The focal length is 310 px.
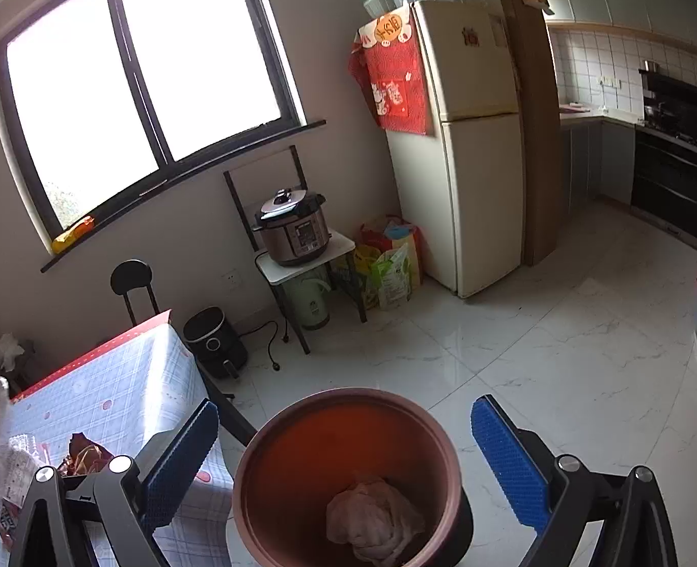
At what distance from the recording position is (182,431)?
0.082m

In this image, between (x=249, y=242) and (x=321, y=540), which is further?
(x=249, y=242)

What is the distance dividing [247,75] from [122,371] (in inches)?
58.88

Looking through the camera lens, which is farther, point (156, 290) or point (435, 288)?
point (435, 288)

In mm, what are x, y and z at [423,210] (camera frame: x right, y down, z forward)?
(367, -362, 1485)

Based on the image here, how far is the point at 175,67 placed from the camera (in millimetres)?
1090

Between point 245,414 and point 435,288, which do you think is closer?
point 245,414

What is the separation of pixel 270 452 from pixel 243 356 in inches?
47.99

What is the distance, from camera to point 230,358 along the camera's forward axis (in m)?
1.420

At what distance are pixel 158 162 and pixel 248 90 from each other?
58.7 cm

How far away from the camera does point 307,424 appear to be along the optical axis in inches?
15.42

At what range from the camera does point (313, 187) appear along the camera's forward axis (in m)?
1.560

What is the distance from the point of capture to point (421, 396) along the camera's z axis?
3.727 feet

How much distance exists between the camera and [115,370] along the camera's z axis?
0.501m

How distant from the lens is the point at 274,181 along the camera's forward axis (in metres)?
1.454

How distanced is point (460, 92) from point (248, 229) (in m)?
1.146

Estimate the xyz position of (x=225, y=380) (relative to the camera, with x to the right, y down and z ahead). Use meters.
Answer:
(-0.619, 0.478, 1.439)

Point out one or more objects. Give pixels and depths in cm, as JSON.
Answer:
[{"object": "crumpled white bag", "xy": [374, 520], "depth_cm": 37.5}, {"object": "brown bin", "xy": [349, 485], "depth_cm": 44.0}]
